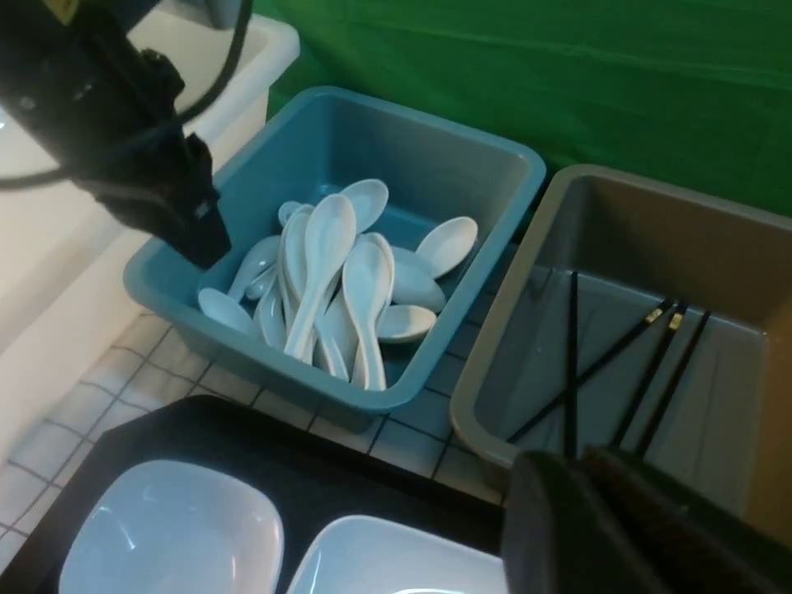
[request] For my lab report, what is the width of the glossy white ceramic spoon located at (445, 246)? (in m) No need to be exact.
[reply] My estimate is 0.04 m.
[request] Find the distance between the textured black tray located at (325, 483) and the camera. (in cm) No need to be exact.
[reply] The textured black tray located at (325, 483) sits about 52 cm away.
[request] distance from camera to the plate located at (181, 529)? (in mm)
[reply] Somewhere near 486 mm.
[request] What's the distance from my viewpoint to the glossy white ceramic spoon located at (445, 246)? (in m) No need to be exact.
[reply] Maybe 0.64 m.
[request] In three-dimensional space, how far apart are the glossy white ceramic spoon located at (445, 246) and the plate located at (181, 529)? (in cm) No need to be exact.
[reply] ~32 cm
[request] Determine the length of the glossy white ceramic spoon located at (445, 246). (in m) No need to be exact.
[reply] Looks like 0.05 m.
